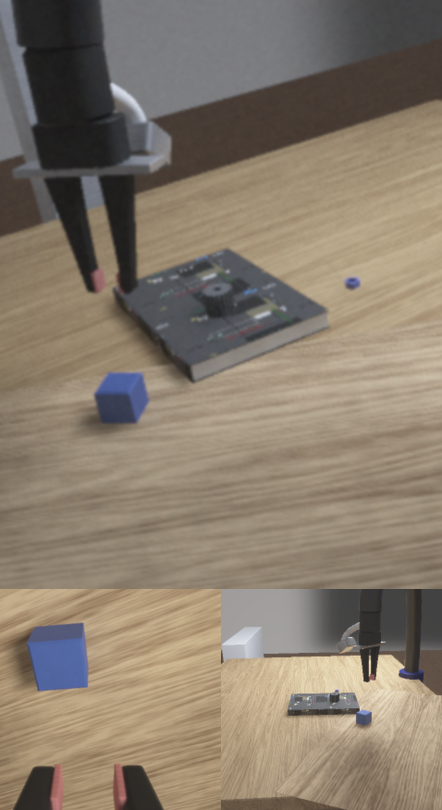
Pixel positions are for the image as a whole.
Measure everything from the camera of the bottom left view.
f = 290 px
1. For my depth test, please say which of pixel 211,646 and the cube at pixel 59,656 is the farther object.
Pixel 211,646, by depth.
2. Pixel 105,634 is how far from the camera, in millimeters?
It's 177 millimeters away.
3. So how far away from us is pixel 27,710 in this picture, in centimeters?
About 20.2 centimeters from the camera.
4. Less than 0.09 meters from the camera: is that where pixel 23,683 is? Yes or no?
no
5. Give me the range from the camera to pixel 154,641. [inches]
That's 7.1 inches.
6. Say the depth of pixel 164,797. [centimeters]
The depth is 25.6 centimeters.
